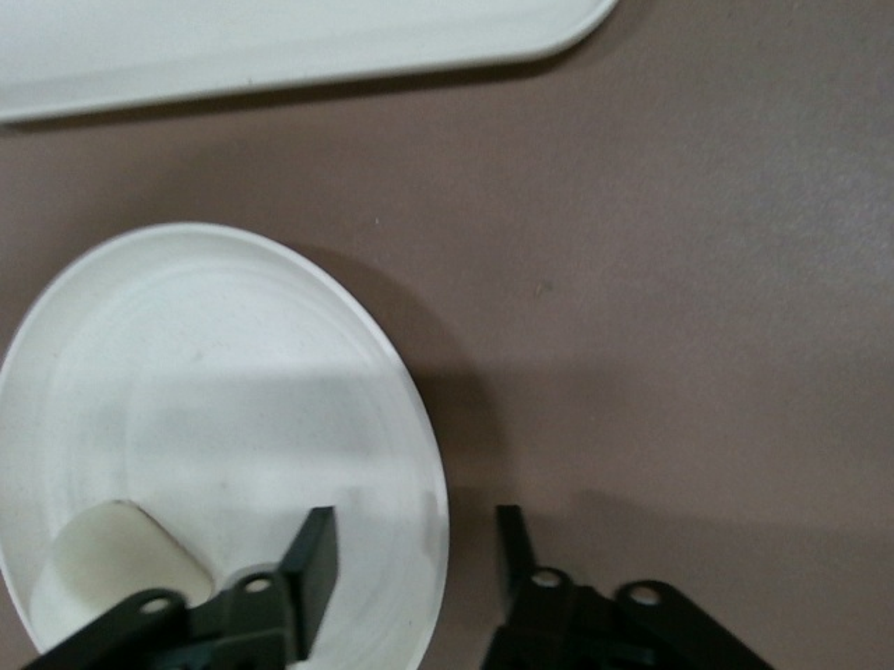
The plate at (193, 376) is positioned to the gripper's left.
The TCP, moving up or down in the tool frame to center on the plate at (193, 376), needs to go 4 centimeters up.
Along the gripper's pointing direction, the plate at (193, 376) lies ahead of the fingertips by 5 centimeters.
